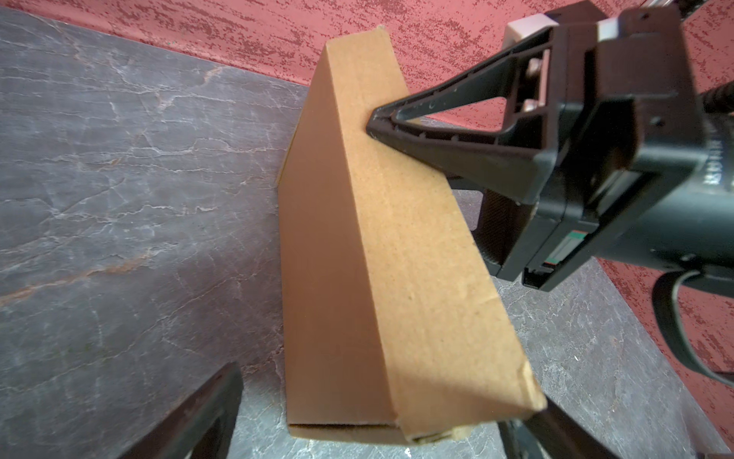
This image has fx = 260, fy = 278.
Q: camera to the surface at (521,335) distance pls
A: Around 32.4 centimeters
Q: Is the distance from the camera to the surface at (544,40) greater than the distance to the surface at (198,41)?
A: No
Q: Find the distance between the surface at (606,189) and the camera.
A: Around 7.6 centimeters
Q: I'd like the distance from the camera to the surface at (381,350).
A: Around 8.2 centimeters
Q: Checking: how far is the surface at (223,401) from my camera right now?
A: Around 8.3 centimeters
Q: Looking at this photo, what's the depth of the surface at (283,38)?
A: Around 34.9 centimeters
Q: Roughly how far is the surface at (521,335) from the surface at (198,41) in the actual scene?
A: Around 53.3 centimeters
